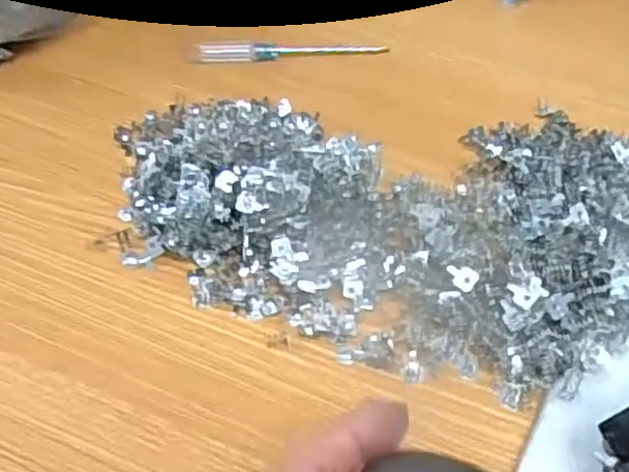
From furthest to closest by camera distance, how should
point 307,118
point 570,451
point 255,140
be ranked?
point 307,118, point 255,140, point 570,451

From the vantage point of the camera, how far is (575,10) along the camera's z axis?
46.9 cm

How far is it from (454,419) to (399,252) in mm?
82

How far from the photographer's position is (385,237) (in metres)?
0.34

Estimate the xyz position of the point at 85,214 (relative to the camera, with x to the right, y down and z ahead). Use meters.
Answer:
(-0.114, -0.011, 0.354)

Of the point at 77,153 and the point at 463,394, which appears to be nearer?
the point at 463,394

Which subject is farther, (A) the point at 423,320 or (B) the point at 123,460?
(A) the point at 423,320

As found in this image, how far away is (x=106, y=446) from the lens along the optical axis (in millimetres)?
286

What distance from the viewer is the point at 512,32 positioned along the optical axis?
45.4 cm

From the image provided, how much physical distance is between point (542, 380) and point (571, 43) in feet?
0.82

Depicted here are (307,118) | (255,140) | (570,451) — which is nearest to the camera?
(570,451)

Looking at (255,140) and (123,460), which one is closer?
(123,460)

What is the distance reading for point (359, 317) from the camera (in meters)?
0.32

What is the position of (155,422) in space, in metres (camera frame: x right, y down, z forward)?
(-0.065, 0.077, 0.291)

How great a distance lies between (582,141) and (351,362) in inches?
7.26

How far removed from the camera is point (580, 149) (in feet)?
1.22

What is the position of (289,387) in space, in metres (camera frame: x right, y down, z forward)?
(-0.011, 0.065, 0.299)

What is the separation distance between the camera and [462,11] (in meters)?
0.47

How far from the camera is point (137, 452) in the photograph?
0.28 meters

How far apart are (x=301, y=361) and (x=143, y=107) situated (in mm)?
183

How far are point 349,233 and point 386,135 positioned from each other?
0.08 m

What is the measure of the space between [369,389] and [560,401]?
0.08m

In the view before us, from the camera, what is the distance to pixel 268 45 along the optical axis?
0.43 metres
